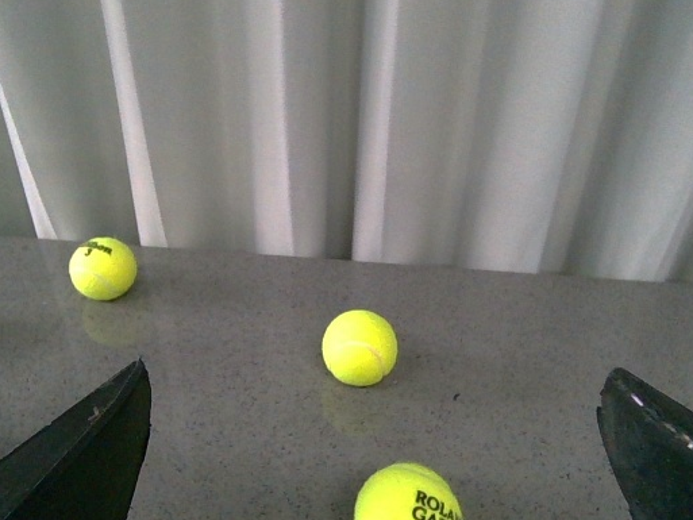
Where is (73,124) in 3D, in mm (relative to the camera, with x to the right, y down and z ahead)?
(-324, -161, 622)

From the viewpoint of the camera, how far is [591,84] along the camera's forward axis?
57.1 cm

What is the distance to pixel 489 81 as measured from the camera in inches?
22.99

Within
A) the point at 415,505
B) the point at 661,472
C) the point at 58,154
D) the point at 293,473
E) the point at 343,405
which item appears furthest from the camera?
the point at 58,154

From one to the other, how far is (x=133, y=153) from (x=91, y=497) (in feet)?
1.951

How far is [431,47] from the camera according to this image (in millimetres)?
549

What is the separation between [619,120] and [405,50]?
26.5 cm

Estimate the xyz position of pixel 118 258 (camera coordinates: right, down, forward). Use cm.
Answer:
(-24.2, -0.1, 55.8)

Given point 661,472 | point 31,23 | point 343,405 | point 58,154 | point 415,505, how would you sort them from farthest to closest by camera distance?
point 58,154, point 31,23, point 343,405, point 415,505, point 661,472

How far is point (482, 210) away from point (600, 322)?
181 millimetres

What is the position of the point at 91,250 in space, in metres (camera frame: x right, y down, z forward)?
(-0.268, -0.010, 0.550)

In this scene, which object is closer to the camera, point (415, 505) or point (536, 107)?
point (415, 505)

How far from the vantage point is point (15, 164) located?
64.2cm

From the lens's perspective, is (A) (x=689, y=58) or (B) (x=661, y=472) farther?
(A) (x=689, y=58)

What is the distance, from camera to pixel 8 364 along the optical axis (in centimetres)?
48.7

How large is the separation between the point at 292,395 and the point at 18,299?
1.117 ft

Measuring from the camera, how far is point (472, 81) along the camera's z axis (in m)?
0.587

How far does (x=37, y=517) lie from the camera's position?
0.065 metres

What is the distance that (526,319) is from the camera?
591 mm

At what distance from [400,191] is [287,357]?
24.1 cm

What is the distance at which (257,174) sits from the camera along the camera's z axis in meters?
0.641

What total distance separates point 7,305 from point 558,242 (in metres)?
0.649

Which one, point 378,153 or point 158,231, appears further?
point 158,231
